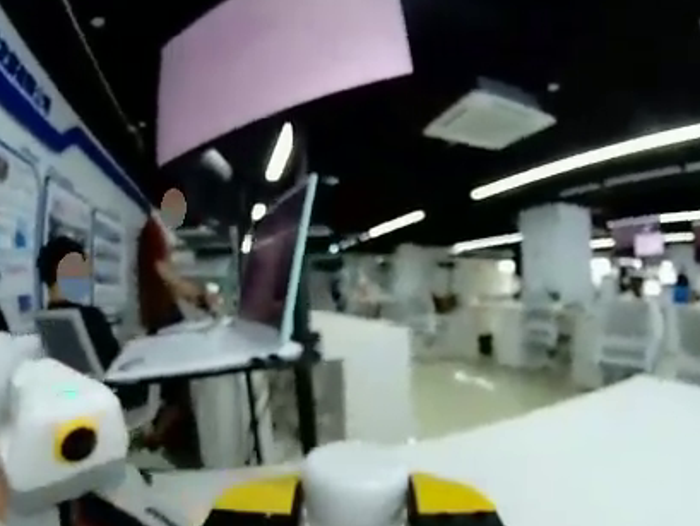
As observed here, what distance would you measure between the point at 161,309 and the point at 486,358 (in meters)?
4.054

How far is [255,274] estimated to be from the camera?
677 mm

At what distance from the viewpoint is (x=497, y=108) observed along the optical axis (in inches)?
106.31

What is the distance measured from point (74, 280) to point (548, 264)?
209.26 inches

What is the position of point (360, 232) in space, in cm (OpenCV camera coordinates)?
(15.5, -46.7, 546.7)

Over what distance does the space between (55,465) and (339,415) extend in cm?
178.6

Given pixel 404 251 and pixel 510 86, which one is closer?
pixel 510 86

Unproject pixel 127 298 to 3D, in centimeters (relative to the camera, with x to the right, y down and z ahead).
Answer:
(-273.8, 35.2, 386.0)

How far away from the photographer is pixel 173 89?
686mm

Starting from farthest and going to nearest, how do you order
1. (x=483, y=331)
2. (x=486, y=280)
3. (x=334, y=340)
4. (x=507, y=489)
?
(x=486, y=280), (x=483, y=331), (x=334, y=340), (x=507, y=489)

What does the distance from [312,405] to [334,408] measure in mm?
1225

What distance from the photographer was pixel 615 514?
221 millimetres

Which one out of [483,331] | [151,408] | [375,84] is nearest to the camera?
[375,84]

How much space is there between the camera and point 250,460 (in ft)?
4.805

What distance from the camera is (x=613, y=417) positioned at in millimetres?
473

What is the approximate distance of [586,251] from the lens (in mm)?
4436

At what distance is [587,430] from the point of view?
1.445ft

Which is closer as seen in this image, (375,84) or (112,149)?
(375,84)

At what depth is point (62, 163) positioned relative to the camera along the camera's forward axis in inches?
84.44

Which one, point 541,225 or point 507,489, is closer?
point 507,489

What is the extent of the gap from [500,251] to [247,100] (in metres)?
5.282

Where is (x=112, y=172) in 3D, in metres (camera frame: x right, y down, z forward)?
(-2.646, -1.126, 3.376)

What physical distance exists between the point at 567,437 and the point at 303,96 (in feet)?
2.166
